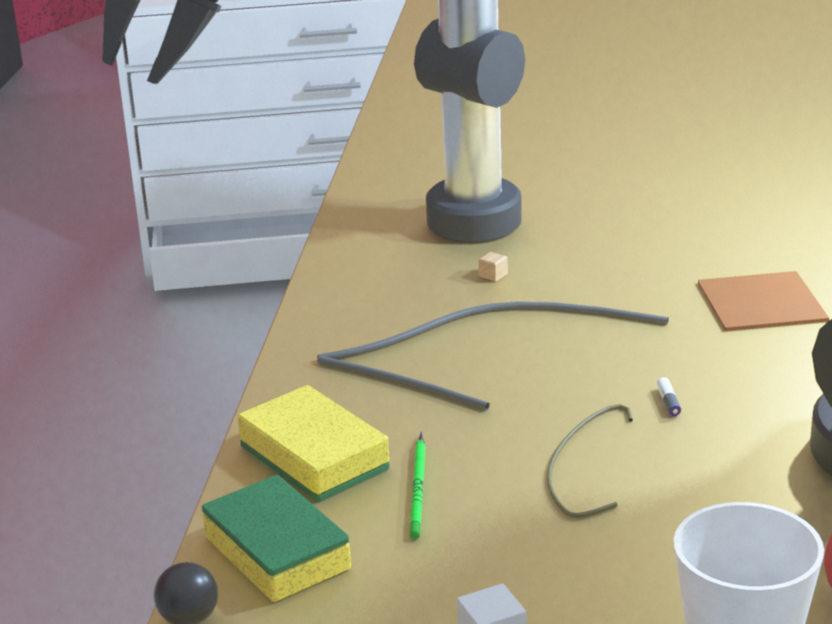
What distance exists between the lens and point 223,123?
3.067 meters

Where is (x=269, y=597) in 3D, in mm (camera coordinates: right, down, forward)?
(-100, 195, 1145)

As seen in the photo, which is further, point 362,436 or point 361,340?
point 361,340

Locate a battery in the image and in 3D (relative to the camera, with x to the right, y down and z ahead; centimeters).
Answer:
[669,396], at (20.2, 6.8, 134.0)

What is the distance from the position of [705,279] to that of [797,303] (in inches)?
3.55

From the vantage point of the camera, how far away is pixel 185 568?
43.80 inches

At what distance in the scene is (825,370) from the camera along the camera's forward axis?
1.221 metres

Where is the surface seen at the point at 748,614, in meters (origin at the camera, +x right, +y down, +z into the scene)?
(0.197, 0.179, 0.995)

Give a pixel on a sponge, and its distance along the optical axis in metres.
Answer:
(314,443), 1.266 metres

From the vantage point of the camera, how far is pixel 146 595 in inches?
91.67

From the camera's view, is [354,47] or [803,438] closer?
[803,438]

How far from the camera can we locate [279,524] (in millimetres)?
1177

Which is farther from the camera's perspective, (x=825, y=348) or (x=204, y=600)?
(x=825, y=348)

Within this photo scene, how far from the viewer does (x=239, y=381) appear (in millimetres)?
2838

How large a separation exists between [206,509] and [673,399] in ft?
1.269

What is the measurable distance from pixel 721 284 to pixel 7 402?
161.6 cm

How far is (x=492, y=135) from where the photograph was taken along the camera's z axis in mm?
1600

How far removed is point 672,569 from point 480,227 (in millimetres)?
536

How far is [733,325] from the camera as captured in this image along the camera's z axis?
1.452m
